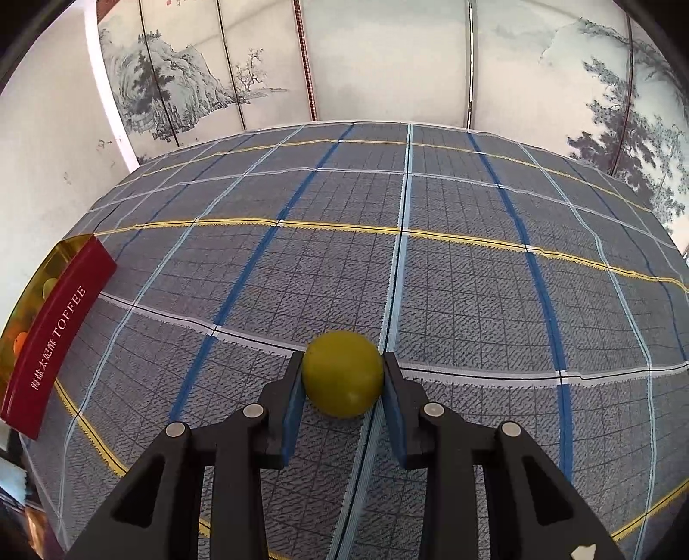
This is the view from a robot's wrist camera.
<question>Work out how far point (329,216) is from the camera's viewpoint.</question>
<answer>About 21.5 centimetres.</answer>
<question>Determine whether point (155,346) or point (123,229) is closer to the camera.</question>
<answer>Point (155,346).</answer>
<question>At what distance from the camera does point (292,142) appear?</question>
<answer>About 36.7 centimetres.</answer>
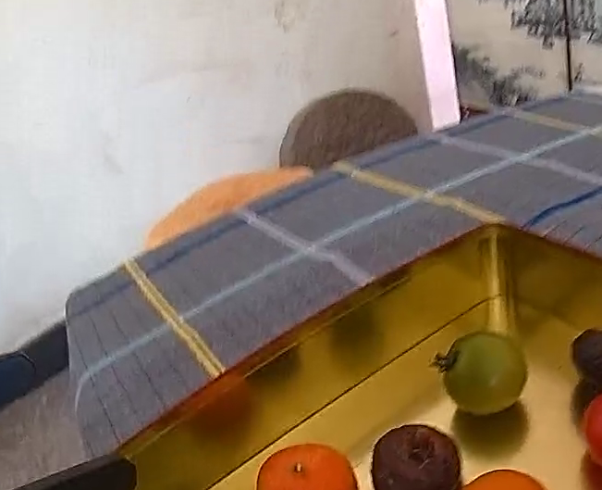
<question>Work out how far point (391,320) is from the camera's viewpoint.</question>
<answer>About 27.0 centimetres.</answer>
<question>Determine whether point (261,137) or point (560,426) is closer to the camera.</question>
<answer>Point (560,426).</answer>
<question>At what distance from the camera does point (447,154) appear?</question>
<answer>About 52.8 centimetres.</answer>
